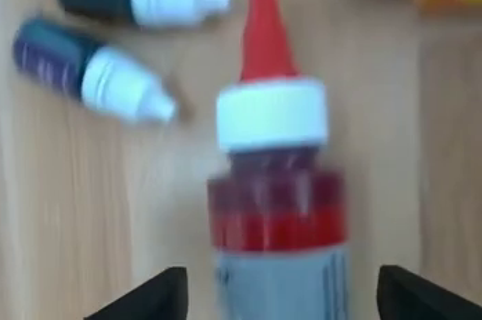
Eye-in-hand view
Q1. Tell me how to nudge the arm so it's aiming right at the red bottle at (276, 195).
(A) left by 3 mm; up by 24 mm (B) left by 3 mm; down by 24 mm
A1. A

